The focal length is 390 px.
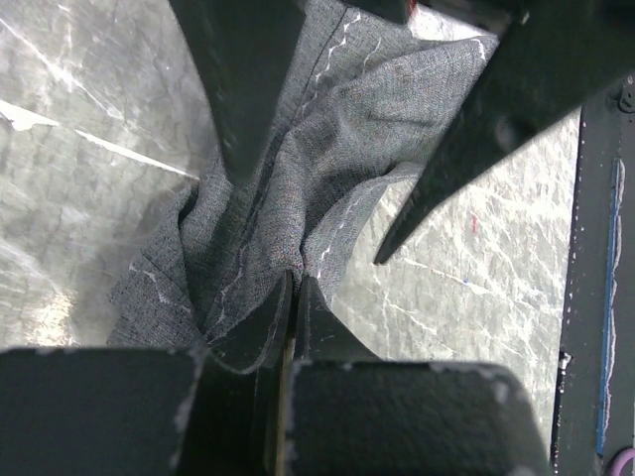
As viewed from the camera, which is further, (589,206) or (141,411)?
(589,206)

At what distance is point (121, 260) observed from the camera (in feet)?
0.605

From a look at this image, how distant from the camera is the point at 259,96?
5.42 inches

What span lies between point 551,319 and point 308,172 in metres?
0.273

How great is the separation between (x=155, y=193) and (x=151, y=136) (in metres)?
0.030

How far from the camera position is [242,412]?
5.0cm

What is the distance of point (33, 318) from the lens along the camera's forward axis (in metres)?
0.166

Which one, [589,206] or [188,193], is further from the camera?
[589,206]

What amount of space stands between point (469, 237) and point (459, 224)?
0.045ft

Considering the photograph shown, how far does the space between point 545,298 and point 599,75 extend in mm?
325

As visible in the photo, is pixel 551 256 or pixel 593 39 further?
pixel 551 256

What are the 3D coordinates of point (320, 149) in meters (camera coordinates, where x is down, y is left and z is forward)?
(-0.050, -0.003, 0.213)

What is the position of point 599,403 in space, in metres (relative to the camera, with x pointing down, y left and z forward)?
(0.152, -0.265, 0.359)

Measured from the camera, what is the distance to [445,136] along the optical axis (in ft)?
0.308

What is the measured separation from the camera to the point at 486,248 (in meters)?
0.309

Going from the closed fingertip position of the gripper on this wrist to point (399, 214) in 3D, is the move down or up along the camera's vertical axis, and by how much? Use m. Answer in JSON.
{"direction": "up", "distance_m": 0.026}

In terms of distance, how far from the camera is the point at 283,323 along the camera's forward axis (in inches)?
3.83

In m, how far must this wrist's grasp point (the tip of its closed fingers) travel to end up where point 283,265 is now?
0.011

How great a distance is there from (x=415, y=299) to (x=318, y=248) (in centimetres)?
12.3

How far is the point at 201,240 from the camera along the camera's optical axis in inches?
7.29

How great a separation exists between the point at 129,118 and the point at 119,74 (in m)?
0.022

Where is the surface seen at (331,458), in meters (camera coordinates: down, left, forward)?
(0.016, -0.001, 0.029)

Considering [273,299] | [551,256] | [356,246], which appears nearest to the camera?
[273,299]

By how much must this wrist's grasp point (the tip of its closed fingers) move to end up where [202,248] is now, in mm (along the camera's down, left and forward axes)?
(-14, 49, 38)

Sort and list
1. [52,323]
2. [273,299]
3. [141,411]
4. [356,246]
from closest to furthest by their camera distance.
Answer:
[141,411]
[273,299]
[52,323]
[356,246]

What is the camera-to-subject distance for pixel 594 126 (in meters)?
0.405

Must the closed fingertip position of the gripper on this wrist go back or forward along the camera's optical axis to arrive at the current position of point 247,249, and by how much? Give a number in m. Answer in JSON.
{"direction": "forward", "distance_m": 0.048}
